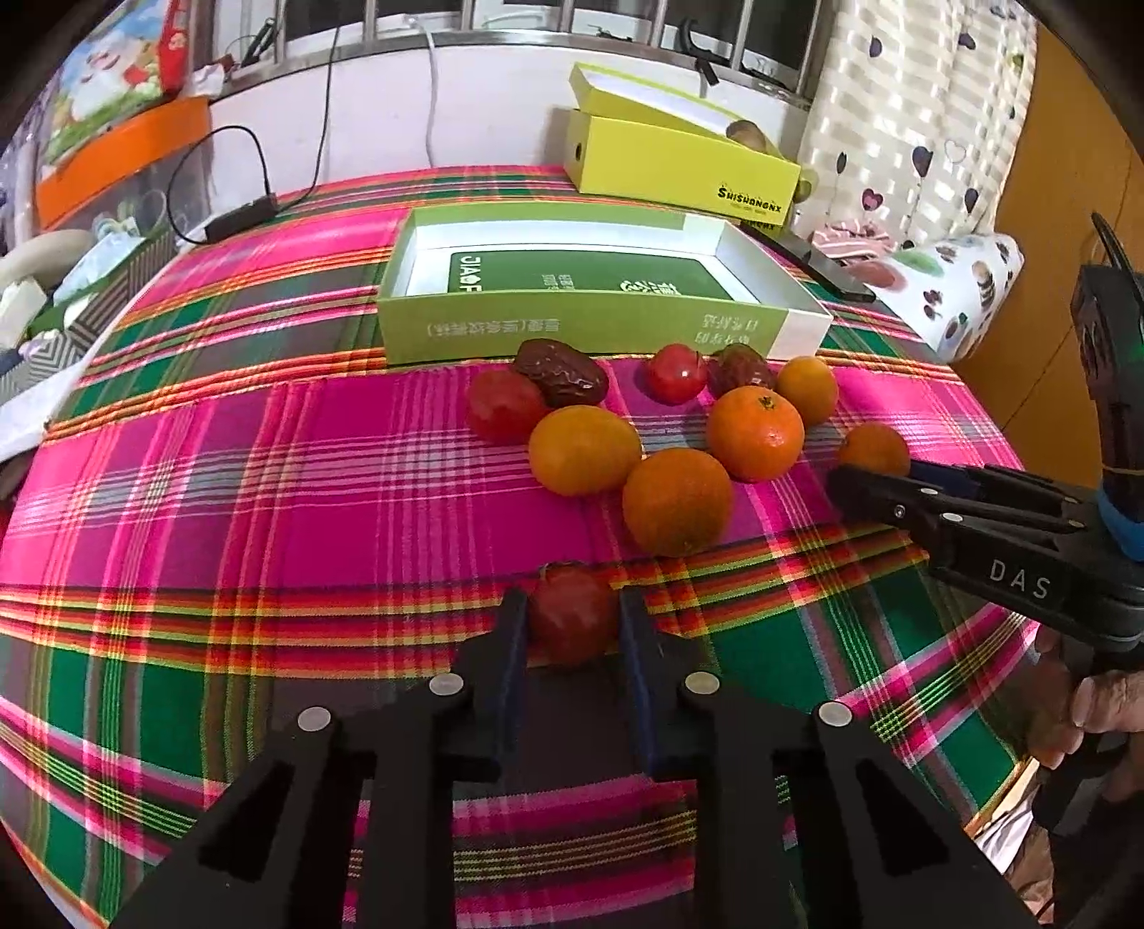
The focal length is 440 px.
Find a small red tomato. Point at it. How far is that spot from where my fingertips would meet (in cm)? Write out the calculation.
Where the fingertips would meet: pixel (570, 600), depth ≈ 13.1 cm
Small red tomato: pixel (573, 612), depth ≈ 11.3 cm
Forward = object depth - fingertip depth = 11.3 - 13.1 = -1.8 cm
Right of the fingertips ≈ 0.1 cm
Down from the fingertips ≈ -0.2 cm
Total distance = √(forward² + right² + down²) = √((-1.8)² + 0.1² + (-0.2)²) = 1.8 cm
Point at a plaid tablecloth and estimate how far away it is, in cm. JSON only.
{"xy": [287, 487], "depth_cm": 14.6}
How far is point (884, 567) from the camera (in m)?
0.154
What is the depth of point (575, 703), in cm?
11.5
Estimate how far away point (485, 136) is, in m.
0.491
